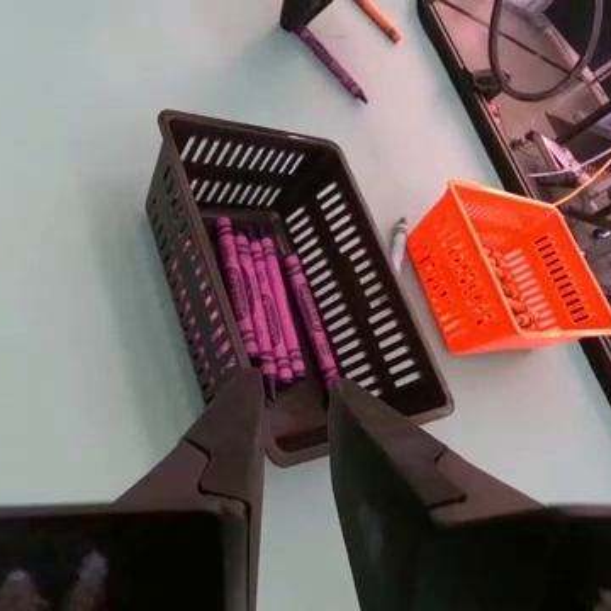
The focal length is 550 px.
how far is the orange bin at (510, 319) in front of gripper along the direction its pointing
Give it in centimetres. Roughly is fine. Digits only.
20

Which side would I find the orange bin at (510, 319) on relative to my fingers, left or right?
right

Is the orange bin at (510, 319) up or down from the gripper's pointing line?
down

